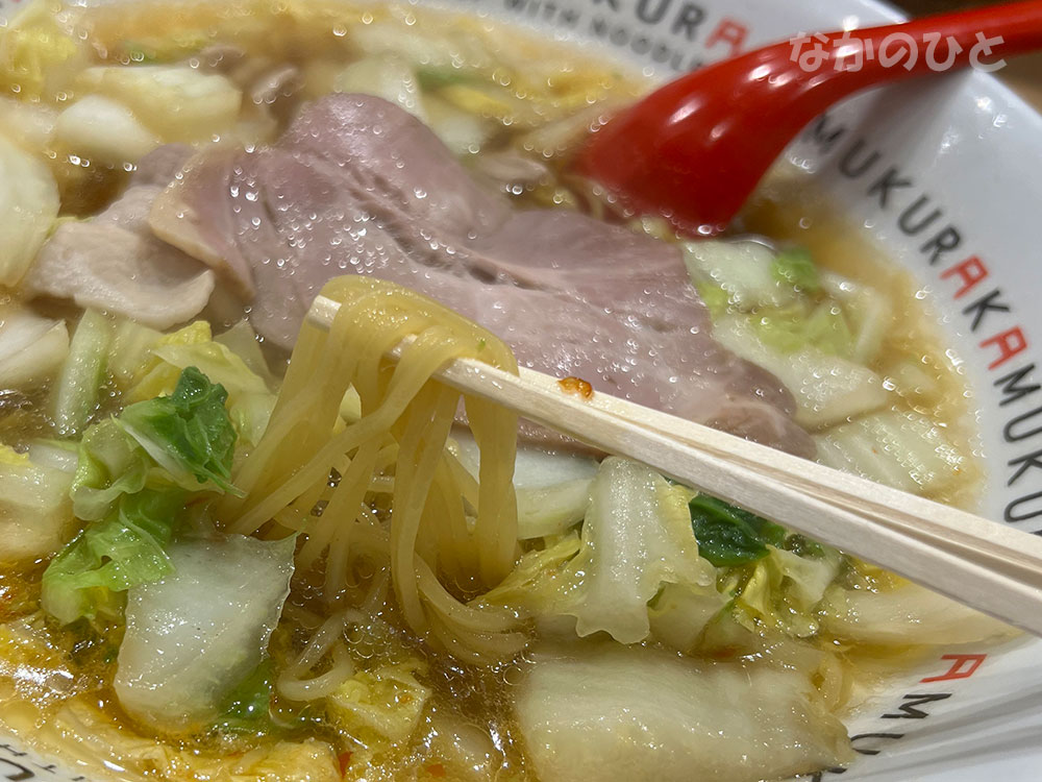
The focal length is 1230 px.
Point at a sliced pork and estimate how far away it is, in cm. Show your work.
Pixel: (463, 262)
Endpoints: (197, 163), (791, 397)
Apparent size = √((791 − 197)² + (397 − 163)²) = 638 px
Actual size ≈ 11.5 cm
Distance = focal length × actual size / apparent size = 1230 × 11.5 / 638 = 22.2 cm
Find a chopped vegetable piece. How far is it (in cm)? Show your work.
Pixel: (202, 631)
Endpoints: (144, 721), (261, 541)
Apparent size = √((261 − 144)² + (721 − 541)²) = 215 px
Actual size ≈ 2.9 cm
Distance = focal length × actual size / apparent size = 1230 × 2.9 / 215 = 16.6 cm
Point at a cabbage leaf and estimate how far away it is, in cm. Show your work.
Pixel: (139, 494)
Endpoints: (59, 619), (209, 382)
Apparent size = √((209 − 59)² + (619 − 382)²) = 280 px
Actual size ≈ 3.8 cm
Distance = focal length × actual size / apparent size = 1230 × 3.8 / 280 = 16.7 cm
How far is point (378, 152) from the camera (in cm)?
23.0
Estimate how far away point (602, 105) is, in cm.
28.0
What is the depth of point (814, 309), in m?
0.244
